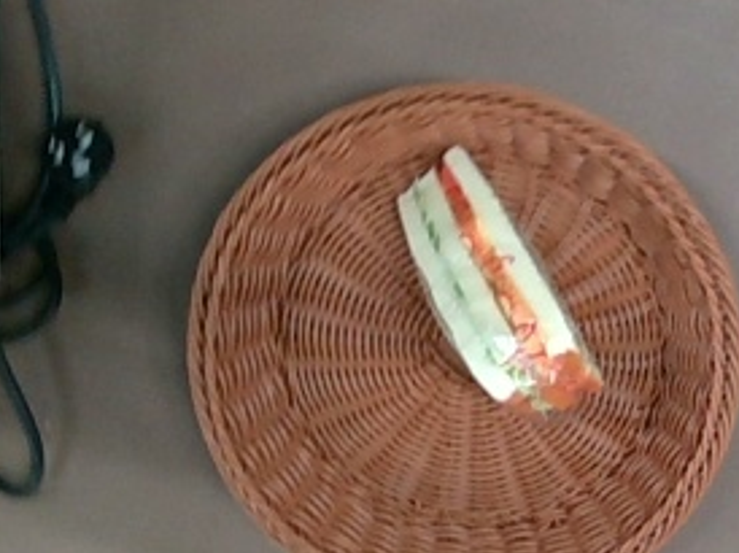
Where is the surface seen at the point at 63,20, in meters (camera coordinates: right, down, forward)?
(-0.162, -0.139, 0.613)

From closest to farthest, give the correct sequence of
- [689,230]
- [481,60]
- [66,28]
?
[689,230]
[481,60]
[66,28]

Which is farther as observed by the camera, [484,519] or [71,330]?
[71,330]

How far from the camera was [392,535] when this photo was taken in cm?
60.9

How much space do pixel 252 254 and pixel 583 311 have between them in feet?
0.596

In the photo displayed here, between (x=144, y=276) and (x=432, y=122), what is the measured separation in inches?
7.86

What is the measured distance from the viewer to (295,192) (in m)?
0.566

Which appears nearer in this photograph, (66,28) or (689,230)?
(689,230)

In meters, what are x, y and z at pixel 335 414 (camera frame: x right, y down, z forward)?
(-0.017, 0.080, 0.615)

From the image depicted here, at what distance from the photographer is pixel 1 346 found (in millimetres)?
657

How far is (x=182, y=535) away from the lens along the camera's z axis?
664 mm

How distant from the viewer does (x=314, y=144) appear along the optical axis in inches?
21.48

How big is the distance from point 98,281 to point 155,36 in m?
0.144

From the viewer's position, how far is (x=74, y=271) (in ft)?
2.102

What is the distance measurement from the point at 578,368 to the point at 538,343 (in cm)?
2.4

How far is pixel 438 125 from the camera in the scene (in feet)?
1.793

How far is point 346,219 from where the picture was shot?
0.589 m

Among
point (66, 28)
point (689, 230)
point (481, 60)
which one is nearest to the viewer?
point (689, 230)

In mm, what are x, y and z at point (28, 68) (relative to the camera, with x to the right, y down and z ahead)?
(-182, -113, 618)

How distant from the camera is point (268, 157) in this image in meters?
0.550

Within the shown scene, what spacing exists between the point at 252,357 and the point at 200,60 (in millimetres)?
165

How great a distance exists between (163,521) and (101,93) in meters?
0.255
